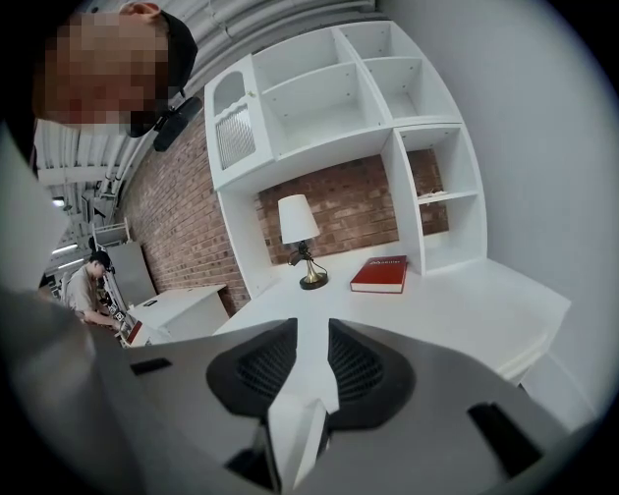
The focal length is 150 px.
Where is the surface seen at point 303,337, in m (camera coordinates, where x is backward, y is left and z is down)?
(-0.348, 0.017, 0.230)

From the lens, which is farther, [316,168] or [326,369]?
[316,168]

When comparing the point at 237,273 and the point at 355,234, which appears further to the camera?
the point at 237,273

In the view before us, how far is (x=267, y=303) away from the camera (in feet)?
1.882

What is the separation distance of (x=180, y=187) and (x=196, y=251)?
61.3 cm

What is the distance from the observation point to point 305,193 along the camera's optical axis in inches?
31.13

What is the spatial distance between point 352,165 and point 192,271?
1596 millimetres

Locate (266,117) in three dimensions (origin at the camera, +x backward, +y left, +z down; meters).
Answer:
(-0.454, 0.167, -0.501)

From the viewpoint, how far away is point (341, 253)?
29.10 inches

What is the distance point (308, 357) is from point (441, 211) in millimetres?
900

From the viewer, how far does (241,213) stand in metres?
0.682

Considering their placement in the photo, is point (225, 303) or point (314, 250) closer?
point (314, 250)

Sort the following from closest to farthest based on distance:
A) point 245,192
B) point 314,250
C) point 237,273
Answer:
point 245,192 → point 314,250 → point 237,273

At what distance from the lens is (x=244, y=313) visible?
529 mm

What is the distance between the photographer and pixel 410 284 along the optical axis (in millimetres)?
428

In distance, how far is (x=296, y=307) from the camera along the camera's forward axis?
0.498m

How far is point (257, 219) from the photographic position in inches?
31.78

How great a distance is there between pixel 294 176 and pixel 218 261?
885mm

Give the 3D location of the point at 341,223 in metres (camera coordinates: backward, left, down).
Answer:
(-0.779, -0.171, -0.129)

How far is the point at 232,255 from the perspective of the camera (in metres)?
1.026

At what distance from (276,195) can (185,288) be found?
147.1cm

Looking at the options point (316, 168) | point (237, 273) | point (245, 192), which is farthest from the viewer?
point (237, 273)

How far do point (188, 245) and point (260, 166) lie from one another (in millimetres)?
1188
